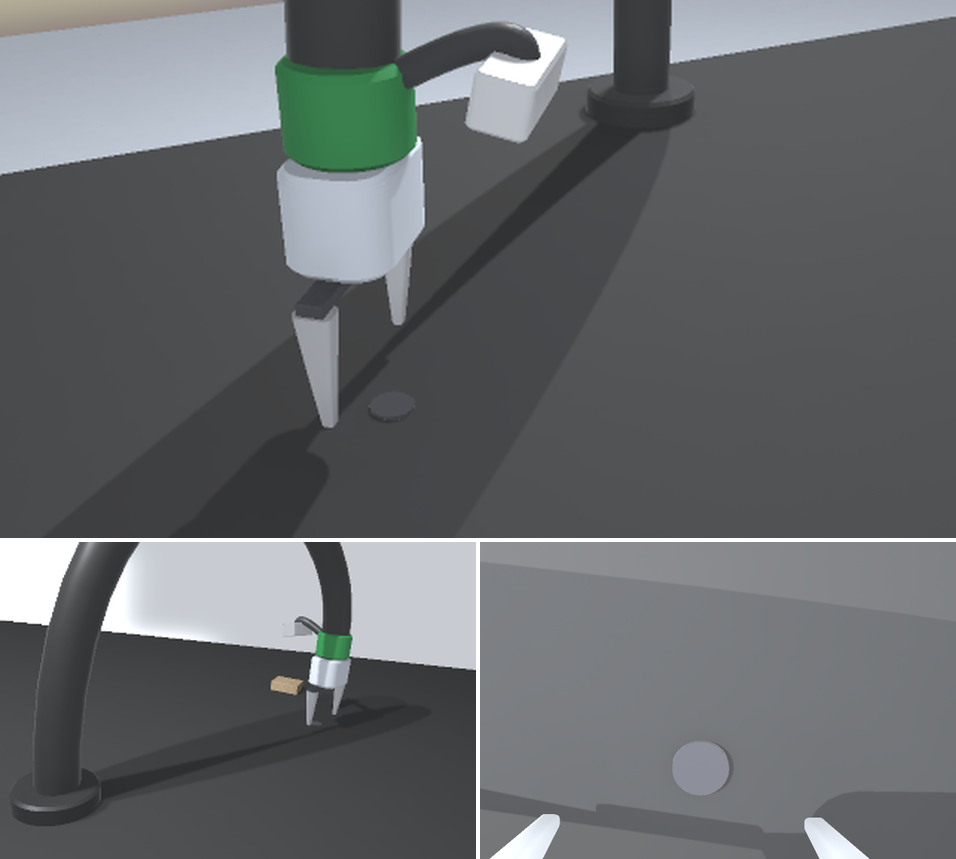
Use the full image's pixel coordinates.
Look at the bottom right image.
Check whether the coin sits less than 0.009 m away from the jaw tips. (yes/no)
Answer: no
